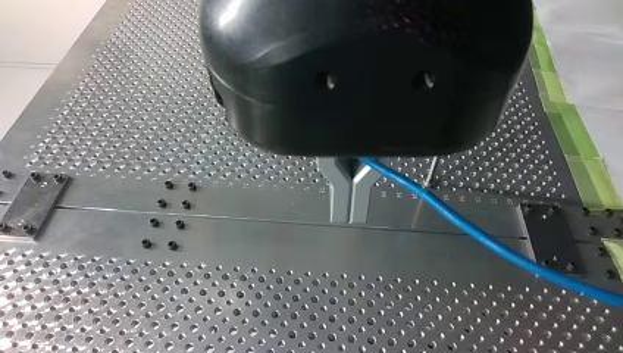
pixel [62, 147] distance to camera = 61.6 centimeters
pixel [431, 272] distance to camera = 50.3 centimeters
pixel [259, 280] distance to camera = 49.5 centimeters
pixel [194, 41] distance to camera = 79.6 centimeters
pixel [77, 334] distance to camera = 44.8 centimeters
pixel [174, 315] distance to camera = 46.3 centimeters
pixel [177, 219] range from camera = 53.7 centimeters
